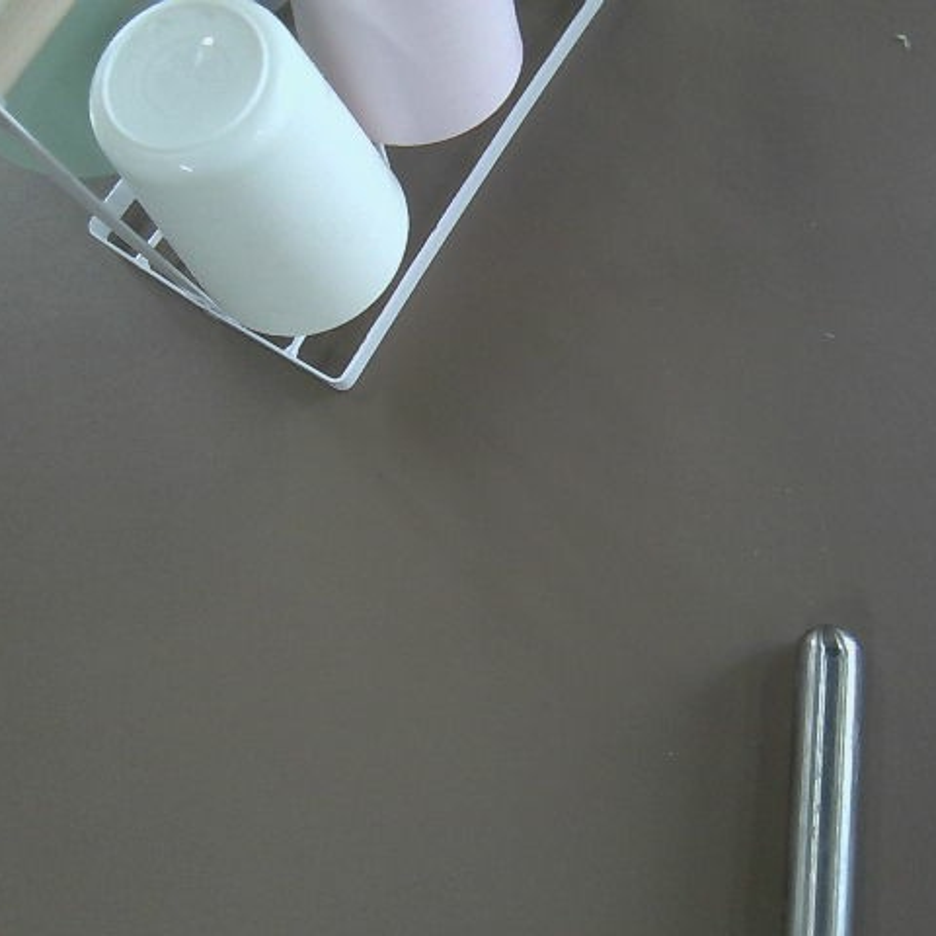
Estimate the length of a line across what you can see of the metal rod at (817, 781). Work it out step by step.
Actual span ≈ 2.2 cm
Edge pixels: (795, 780), (857, 783)
Span in the image = √((857 − 795)² + (783 − 780)²) = 62 px
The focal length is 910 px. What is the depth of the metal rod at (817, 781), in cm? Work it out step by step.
Distance = focal length × actual span / span in the image = 910 × 2.2 / 62 = 32.3 cm
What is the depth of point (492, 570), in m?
0.369
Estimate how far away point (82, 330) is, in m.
0.392
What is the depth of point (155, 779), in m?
0.363
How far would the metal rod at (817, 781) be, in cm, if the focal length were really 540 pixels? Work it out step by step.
Distance = focal length × actual span / span in the image = 540 × 2.2 / 62 = 19.2 cm
